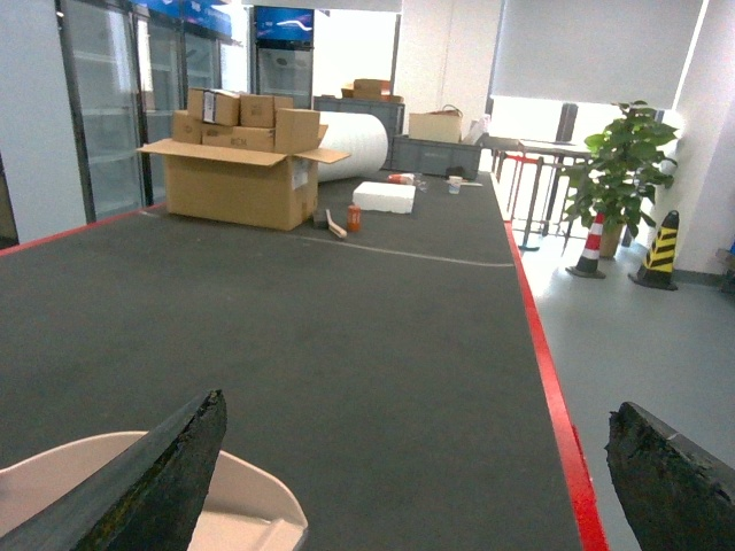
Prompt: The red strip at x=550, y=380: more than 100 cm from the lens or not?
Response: nope

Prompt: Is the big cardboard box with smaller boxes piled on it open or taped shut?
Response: Open, with its flaps out.

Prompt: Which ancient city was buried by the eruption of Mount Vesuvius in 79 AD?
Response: Pompeii, along with nearby Herculaneum.

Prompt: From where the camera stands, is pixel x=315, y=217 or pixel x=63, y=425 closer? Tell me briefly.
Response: Pretty sure it's pixel x=63, y=425.

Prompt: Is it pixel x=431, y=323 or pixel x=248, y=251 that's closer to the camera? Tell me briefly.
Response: Pixel x=431, y=323 sits closer.

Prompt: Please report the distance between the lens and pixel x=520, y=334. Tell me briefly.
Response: It's 95.8 cm away.

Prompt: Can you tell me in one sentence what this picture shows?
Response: A long dark work surface with red edging holds cardboard boxes and assorted items in a bright room, with a potted plant and two striped cones on the floor to the right and dark gripper jaws in the foreground.

